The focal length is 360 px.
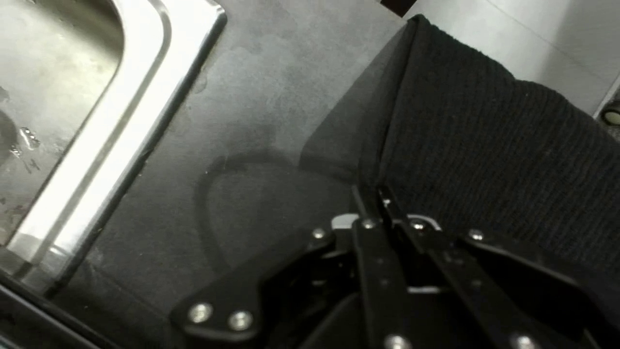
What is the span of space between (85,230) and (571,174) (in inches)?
11.40

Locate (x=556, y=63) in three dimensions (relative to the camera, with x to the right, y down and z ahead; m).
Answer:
(0.805, -0.362, 1.161)

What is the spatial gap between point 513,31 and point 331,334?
134.5 centimetres

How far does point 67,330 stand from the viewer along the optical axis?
0.626 feet

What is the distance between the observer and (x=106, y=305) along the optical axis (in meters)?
0.241

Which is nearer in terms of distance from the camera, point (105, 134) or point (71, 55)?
point (105, 134)

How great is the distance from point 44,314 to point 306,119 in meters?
0.187

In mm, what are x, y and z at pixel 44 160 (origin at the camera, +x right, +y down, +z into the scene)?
(-268, -14, 359)

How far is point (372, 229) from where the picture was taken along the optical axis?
125mm

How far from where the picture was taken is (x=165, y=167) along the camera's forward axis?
0.795ft

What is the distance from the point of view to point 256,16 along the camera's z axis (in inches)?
9.51

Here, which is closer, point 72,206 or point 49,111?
point 72,206

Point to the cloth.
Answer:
[488, 155]

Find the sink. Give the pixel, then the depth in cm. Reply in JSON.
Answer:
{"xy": [112, 140], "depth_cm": 23.7}

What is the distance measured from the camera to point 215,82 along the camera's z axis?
242 millimetres

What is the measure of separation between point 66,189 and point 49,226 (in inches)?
1.05

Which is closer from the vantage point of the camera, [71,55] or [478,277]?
[478,277]

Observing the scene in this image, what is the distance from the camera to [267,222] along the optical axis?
24.5cm

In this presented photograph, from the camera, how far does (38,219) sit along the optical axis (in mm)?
236
